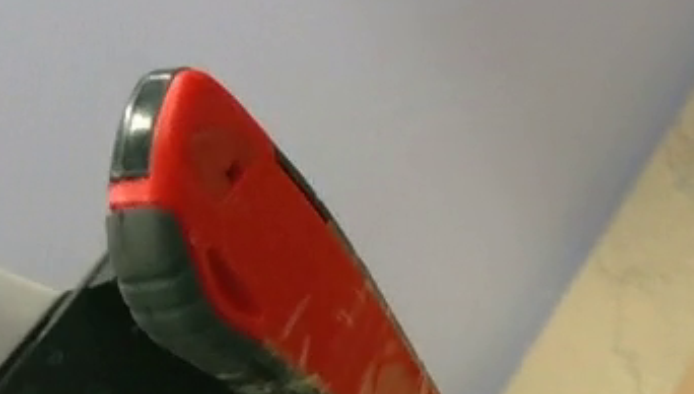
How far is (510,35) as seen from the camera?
0.779 meters

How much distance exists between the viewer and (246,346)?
148mm

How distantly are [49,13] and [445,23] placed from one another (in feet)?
0.999

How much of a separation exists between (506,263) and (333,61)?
9.48 inches

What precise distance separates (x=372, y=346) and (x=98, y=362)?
87mm

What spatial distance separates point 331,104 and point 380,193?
8.7 centimetres

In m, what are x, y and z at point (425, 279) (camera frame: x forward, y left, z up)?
(0.798, -0.072, -0.075)

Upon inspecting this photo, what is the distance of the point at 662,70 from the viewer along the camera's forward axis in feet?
2.692

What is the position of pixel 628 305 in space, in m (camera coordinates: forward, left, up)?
(0.715, -0.237, -0.091)

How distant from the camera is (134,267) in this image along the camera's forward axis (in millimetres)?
141

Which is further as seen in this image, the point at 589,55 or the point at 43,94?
the point at 589,55

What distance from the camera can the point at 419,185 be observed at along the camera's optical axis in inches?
30.82

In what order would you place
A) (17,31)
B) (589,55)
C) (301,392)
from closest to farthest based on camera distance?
1. (301,392)
2. (17,31)
3. (589,55)

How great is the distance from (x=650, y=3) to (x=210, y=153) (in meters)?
0.750

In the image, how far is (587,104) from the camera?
808mm

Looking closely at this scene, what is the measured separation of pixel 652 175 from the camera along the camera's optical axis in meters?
0.785

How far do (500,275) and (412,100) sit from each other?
0.182 metres

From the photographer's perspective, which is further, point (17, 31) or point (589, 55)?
point (589, 55)

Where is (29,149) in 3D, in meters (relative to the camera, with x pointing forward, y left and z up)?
(0.706, 0.231, 0.033)

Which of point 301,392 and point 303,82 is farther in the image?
point 303,82

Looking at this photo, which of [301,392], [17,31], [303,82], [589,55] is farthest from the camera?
[589,55]

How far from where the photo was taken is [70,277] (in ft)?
2.386

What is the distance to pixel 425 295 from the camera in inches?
31.53
